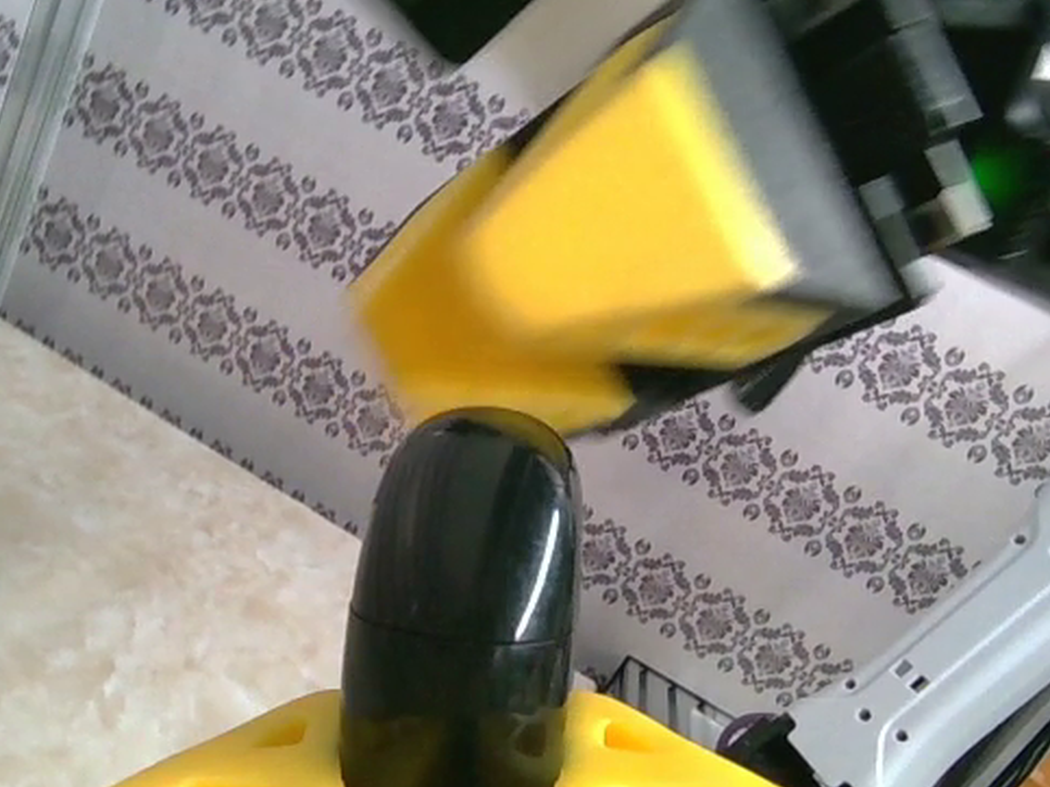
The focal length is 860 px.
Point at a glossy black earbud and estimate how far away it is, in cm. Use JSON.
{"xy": [466, 596], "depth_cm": 6.9}
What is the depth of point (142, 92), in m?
0.774
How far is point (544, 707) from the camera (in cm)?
7.1
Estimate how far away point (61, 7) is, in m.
0.752
